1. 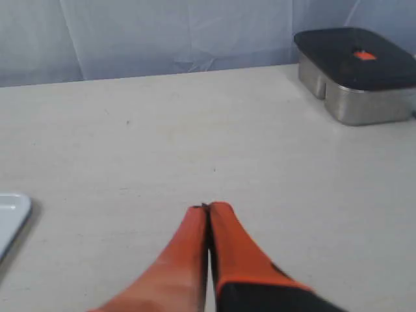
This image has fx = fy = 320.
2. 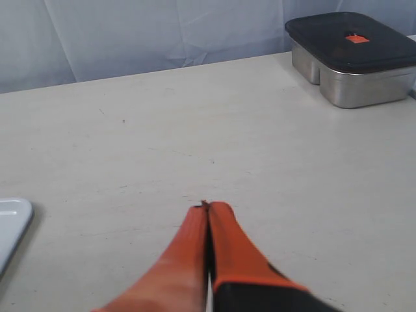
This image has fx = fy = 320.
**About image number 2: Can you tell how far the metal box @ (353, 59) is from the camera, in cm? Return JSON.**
{"answer_cm": 45.5}

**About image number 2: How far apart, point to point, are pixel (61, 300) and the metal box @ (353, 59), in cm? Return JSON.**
{"answer_cm": 45.5}

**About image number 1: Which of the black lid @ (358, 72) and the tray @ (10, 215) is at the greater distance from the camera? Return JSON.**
{"answer": "black lid"}

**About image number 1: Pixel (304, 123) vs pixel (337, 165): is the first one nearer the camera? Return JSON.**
{"answer": false}

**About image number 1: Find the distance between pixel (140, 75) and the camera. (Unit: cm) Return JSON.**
{"answer_cm": 71.9}

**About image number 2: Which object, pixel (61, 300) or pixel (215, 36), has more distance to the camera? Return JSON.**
{"answer": "pixel (215, 36)"}

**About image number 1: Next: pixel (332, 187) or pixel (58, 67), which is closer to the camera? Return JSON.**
{"answer": "pixel (332, 187)"}

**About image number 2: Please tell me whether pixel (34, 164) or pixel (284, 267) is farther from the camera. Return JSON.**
{"answer": "pixel (34, 164)"}

